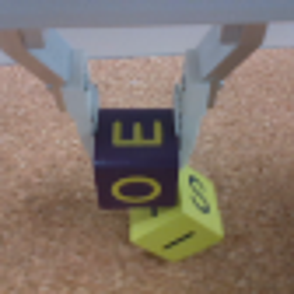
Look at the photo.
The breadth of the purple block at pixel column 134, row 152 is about 3.6 centimetres.
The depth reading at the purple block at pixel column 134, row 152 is 16.4 centimetres.
